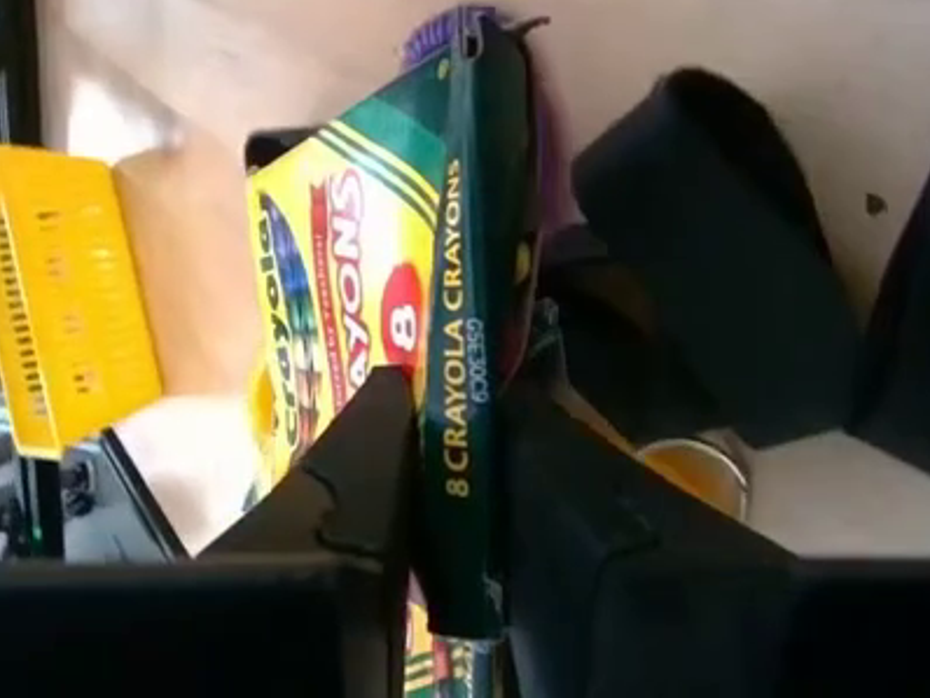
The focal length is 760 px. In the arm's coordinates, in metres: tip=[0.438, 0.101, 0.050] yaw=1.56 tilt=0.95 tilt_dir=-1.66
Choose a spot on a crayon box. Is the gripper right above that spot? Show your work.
Crayon box: pixel (440, 302)
Where the gripper would land: (661, 330)
Gap right in the image ≈ 0.009 m, ignoring height (the point only appears left of the landing spot because of the viewpoint)
Gap up in the image ≈ 0.020 m
Image right, in the arm's axes = (cos(yaw), sin(yaw)) = (cos(1.56), sin(1.56)) = (0.011, 1.000)
Image up, in the arm's axes = (-sin(yaw), cos(yaw)) = (-1.000, 0.011)
Move = gap right · image right + gap up · image up = 0.009 · (0.011, 1.000) + 0.020 · (-1.000, 0.011) = (-0.020, 0.009) m
Target = tip + move = (0.438, 0.101) + (-0.020, 0.009) = (0.418, 0.110) m
Length of the move = √((-0.020)² + 0.009²) = 0.022 m
Lined up (within 0.02 m)? 0.022 ≥ 0.02, so no
